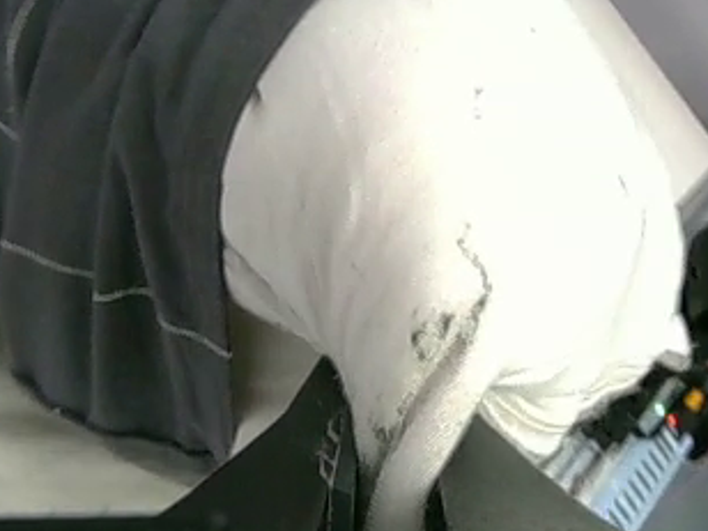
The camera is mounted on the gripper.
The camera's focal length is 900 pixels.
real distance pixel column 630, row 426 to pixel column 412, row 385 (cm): 58.9
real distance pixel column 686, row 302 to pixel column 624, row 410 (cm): 10.2
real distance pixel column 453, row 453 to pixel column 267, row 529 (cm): 2.6
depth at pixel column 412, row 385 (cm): 10.5
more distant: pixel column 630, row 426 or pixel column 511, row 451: pixel column 630, row 426
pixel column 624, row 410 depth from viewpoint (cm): 65.3
